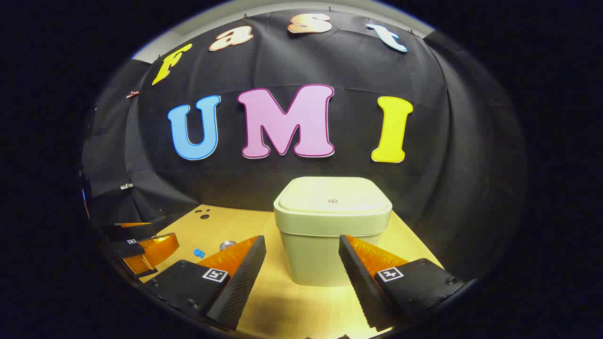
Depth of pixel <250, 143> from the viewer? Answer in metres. 0.540
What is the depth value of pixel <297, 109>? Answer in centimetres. 47.4
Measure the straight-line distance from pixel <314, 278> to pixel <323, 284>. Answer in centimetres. 5.0
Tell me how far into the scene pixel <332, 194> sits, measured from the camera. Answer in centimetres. 26.4
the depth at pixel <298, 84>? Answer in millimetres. 436
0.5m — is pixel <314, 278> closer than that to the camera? yep
